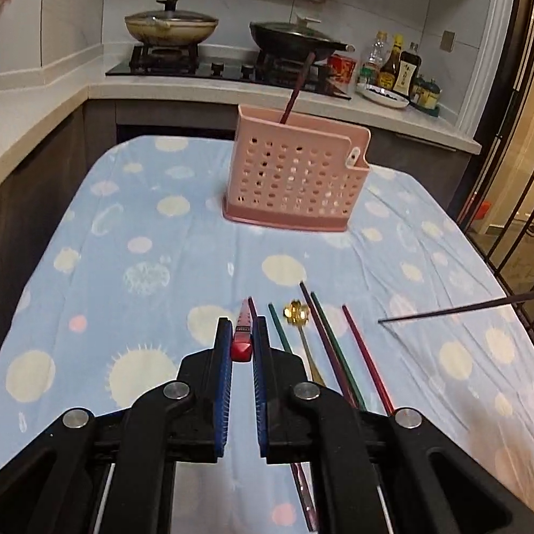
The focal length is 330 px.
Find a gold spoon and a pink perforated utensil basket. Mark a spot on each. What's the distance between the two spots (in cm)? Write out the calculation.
Gold spoon: at (297, 314), depth: about 33.1 cm
Pink perforated utensil basket: at (297, 175), depth: about 40.7 cm
Offset across the image: about 15.9 cm
Depth offset = 40.7 - 33.1 = 7.6 cm
Straight-line distance = sqrt(offset across the image^2 + depth offset^2) = sqrt(15.9^2 + 7.6^2) = 17.6 cm
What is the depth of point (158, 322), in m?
0.30
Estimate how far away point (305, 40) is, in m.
0.89
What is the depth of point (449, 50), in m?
1.03
